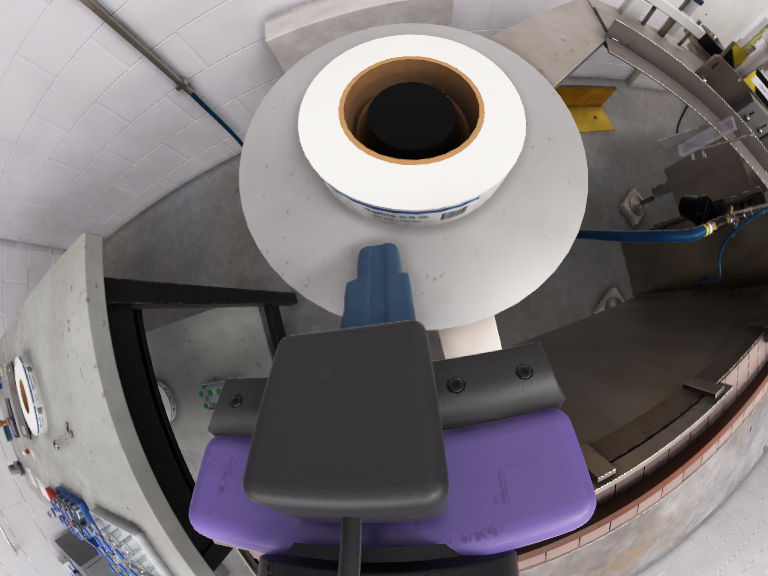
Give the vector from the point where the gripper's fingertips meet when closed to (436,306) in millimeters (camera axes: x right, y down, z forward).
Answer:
(31, 22, 5)

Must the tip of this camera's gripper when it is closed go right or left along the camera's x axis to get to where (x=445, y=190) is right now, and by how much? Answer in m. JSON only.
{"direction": "right", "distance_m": 0.031}

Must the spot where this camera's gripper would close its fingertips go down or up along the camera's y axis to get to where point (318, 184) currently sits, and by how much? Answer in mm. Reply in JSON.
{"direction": "up", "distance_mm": 54}

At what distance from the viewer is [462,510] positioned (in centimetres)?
4.2

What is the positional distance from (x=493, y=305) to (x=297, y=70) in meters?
0.229

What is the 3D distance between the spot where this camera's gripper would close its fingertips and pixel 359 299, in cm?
4.7

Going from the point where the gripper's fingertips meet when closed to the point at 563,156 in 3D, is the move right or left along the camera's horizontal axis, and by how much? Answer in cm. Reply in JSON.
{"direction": "right", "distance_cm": 12.3}

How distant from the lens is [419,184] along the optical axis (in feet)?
0.441

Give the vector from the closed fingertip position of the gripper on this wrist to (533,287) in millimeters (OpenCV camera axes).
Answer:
(90, 11, -1)

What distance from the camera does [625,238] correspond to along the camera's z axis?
13.75 inches

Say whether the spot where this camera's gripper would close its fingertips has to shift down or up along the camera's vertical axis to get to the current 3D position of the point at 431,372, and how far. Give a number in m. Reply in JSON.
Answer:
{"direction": "down", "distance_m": 0.026}

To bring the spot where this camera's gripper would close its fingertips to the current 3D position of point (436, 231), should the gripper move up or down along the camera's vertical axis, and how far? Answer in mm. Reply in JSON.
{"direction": "up", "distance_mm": 21}

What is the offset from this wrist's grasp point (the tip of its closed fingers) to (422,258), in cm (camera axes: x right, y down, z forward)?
(2.3, -0.5, 0.7)

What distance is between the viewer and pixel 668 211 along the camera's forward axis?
0.964m

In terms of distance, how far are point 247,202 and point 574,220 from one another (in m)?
0.218

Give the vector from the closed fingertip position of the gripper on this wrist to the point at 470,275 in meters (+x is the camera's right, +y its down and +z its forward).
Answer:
(0.051, 0.005, 0.004)

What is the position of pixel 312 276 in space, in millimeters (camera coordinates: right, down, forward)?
(-43, -7, 171)

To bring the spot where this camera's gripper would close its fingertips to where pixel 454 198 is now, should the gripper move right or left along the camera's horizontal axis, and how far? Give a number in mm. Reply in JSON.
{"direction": "right", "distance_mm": 35}

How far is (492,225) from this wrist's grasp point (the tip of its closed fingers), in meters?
0.070

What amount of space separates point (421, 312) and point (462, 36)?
224mm
